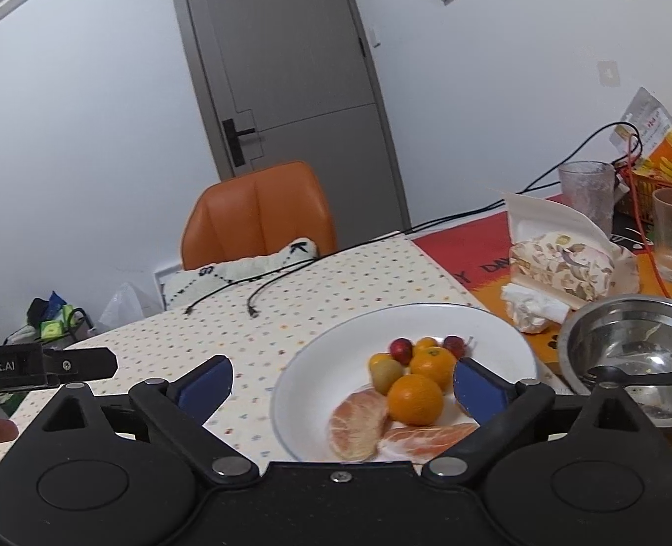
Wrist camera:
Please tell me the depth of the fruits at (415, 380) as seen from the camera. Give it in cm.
About 25.2 cm.
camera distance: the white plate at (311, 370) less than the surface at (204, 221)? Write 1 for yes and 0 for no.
1
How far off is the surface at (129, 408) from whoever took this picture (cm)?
About 7.6 cm.
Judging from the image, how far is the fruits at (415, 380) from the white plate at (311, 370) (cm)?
About 10.8 cm.
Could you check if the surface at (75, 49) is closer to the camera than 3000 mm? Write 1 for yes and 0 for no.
1
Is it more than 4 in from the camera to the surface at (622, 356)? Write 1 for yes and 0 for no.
1
